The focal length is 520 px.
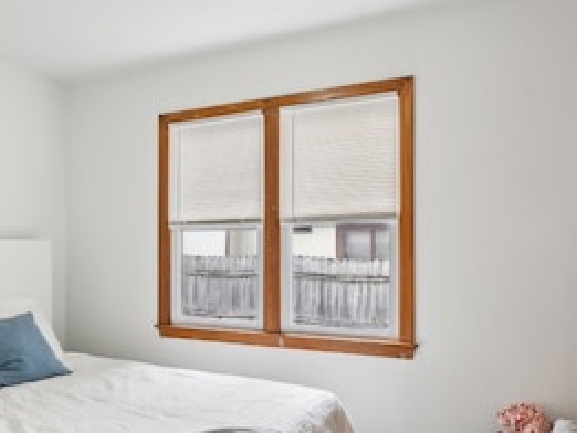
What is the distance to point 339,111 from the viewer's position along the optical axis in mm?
3317

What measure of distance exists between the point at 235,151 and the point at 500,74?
1641 millimetres

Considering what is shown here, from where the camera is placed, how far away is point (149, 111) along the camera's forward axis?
3816 millimetres

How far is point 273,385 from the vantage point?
104 inches

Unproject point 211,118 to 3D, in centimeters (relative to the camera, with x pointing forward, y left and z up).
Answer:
(364, 57, 67)

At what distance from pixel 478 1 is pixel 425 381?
2.10 meters

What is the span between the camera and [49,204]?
390 cm

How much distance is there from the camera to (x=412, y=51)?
314 centimetres

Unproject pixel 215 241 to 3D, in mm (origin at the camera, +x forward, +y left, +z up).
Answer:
(3698, 552, -194)

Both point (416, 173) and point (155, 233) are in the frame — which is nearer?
point (416, 173)

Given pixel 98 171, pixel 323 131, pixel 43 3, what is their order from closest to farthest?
1. pixel 43 3
2. pixel 323 131
3. pixel 98 171

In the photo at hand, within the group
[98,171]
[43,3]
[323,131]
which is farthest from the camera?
[98,171]

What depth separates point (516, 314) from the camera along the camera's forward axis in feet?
9.34

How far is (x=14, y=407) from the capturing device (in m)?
2.14

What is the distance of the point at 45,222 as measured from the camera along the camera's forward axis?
3.86 meters

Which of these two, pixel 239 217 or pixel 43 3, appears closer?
pixel 43 3

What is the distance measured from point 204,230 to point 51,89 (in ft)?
5.53

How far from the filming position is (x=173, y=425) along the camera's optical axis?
200 centimetres

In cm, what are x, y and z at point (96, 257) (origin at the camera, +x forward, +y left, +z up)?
(393, 153, -33)

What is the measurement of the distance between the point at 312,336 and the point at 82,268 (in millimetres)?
1955

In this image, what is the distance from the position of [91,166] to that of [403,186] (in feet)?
7.82

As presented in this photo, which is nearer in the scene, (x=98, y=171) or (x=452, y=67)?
(x=452, y=67)

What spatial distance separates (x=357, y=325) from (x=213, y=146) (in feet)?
5.11
